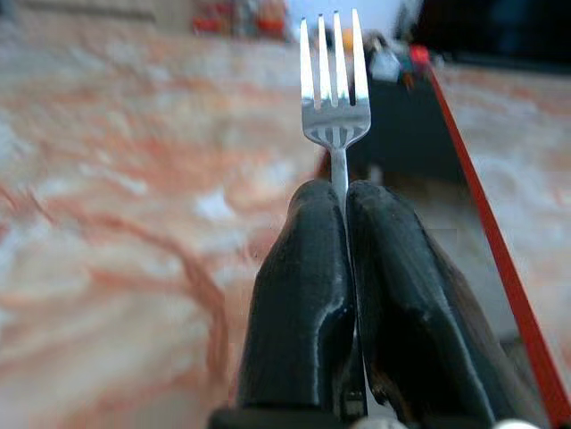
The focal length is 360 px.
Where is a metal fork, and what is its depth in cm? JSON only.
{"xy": [334, 124], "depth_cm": 12.1}
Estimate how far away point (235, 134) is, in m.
0.395
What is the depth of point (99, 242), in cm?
23.2
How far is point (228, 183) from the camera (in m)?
0.312
